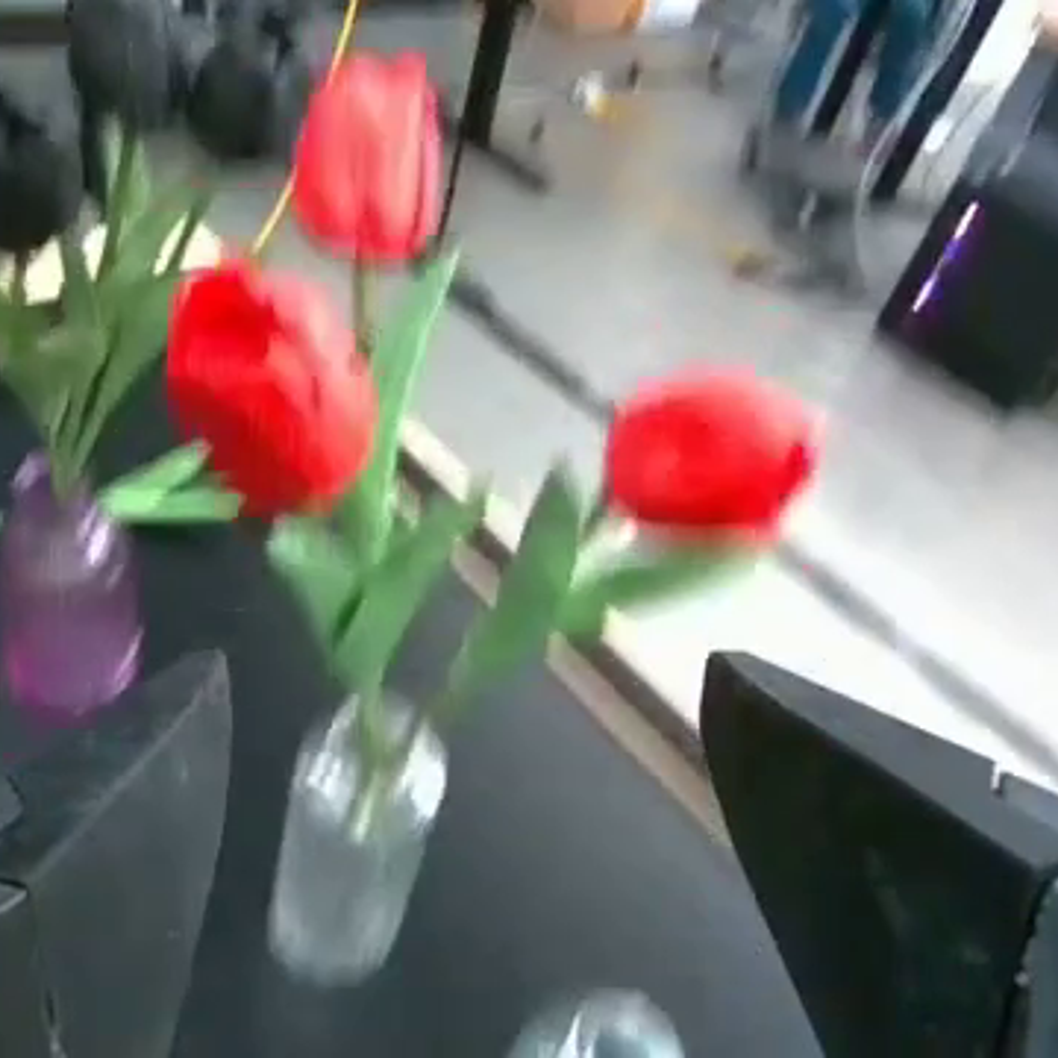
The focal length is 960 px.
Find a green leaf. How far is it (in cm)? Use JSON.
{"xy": [415, 562], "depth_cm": 22.9}
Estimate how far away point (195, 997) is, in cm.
37.7
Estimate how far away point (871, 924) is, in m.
0.075
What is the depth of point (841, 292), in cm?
294.5
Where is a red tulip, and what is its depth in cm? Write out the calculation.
Location: (368, 157)
Endpoints: (298, 158), (439, 158)
Span in the image = 439 − 298 = 141 px
True span ≈ 3.6 cm
Distance = focal length × true span ÷ span in the image = 960 × 3.6 ÷ 141 = 24.5 cm
